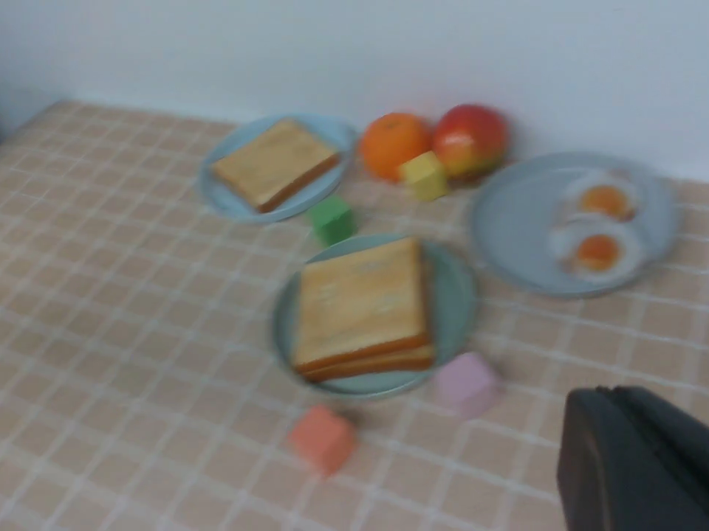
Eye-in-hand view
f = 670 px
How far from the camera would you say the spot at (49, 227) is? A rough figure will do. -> About 33 in
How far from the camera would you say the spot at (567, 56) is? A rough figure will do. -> About 25 in
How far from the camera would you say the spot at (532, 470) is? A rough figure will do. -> About 20 in
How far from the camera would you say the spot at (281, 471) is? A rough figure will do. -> About 21 in
